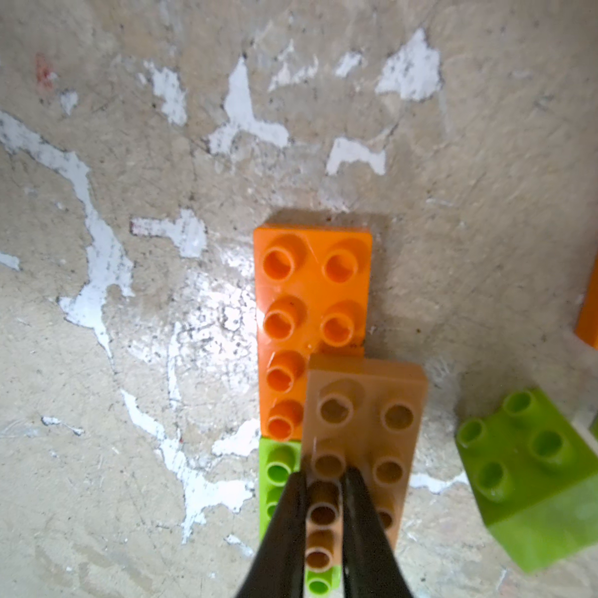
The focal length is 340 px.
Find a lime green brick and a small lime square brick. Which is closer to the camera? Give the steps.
Lime green brick: at (276, 466), depth ≈ 11.3 cm
Small lime square brick: at (529, 466), depth ≈ 8.7 cm
Comparison: 8.7 < 11.3
Closer: small lime square brick
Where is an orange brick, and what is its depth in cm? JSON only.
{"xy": [312, 280], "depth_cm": 9.2}
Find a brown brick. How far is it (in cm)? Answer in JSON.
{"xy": [385, 393], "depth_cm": 8.8}
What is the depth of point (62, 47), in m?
0.09
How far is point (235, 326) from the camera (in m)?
0.11
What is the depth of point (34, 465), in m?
0.14
